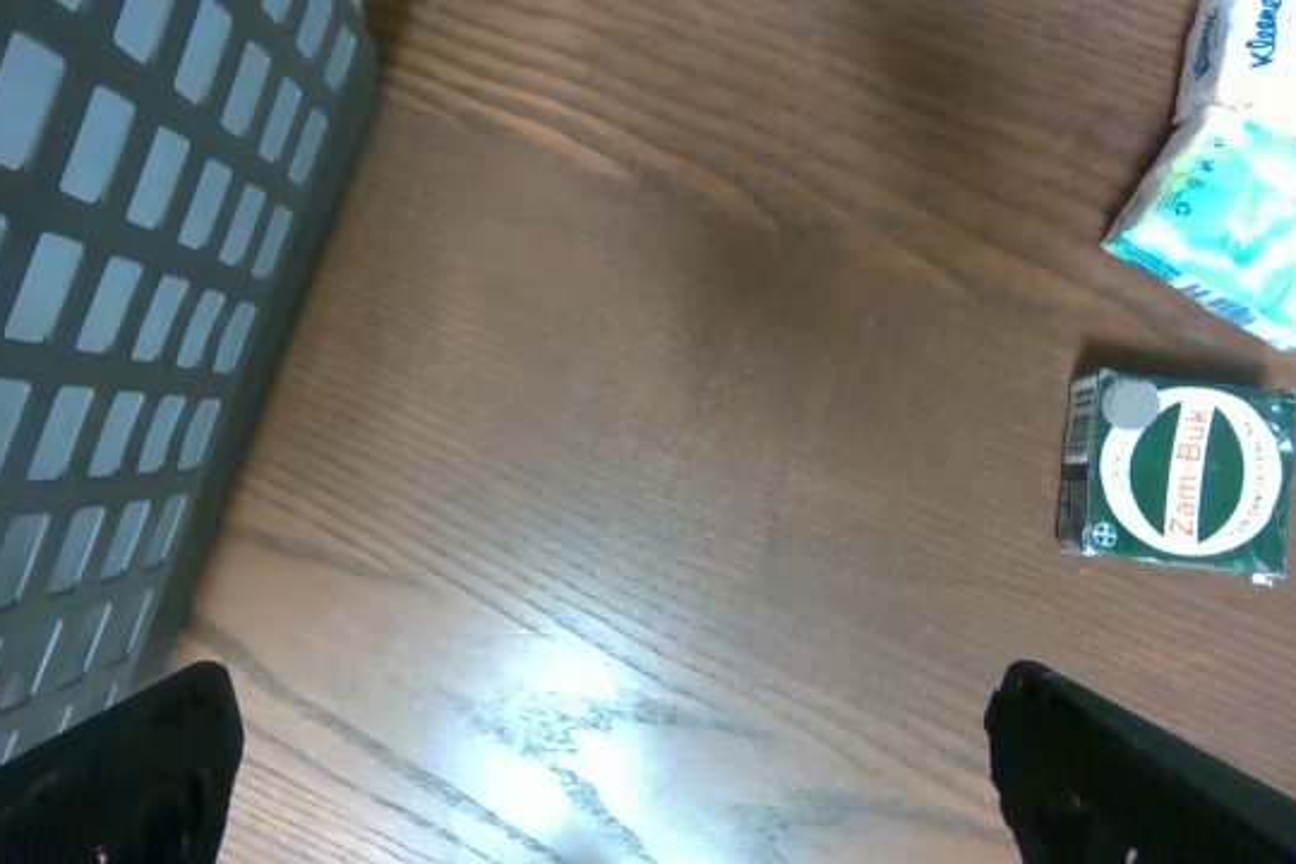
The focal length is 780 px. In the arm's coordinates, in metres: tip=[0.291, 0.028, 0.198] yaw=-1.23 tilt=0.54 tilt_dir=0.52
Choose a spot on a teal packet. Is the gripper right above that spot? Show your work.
Teal packet: at (1242, 224)
Spot straight below the gripper: (658, 563)
Error right in the picture ≈ 0.192 m
Error up in the picture ≈ 0.117 m
Picture right, in the arm's axes = (cos(yaw), sin(yaw)) = (cos(-1.23), sin(-1.23)) = (0.334, -0.942)
Picture up, in the arm's axes = (-sin(yaw), cos(yaw)) = (0.942, 0.334)
Move = error right × picture right + error up × picture up = 0.192 × (0.334, -0.942) + 0.117 × (0.942, 0.334) = (0.174, -0.142) m
New position = tip + move = (0.291, 0.028) + (0.174, -0.142) = (0.465, -0.114) m
Distance to move = √(0.174² + (-0.142)²) = 0.225 m
Lined up (within 0.02 m)? 0.225 ≥ 0.02, so no
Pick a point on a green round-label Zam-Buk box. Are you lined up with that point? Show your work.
Green round-label Zam-Buk box: at (1179, 445)
Spot straight below the gripper: (658, 563)
Error right in the picture ≈ 0.174 m
Error up in the picture ≈ 0.044 m
Picture right, in the arm's axes = (cos(yaw), sin(yaw)) = (cos(-1.23), sin(-1.23)) = (0.334, -0.942)
Picture up, in the arm's axes = (-sin(yaw), cos(yaw)) = (0.942, 0.334)
Move = error right × picture right + error up × picture up = 0.174 × (0.334, -0.942) + 0.044 × (0.942, 0.334) = (0.100, -0.149) m
New position = tip + move = (0.291, 0.028) + (0.100, -0.149) = (0.391, -0.121) m
Distance to move = √(0.100² + (-0.149)²) = 0.179 m
Lined up (within 0.02 m)? 0.179 ≥ 0.02, so no
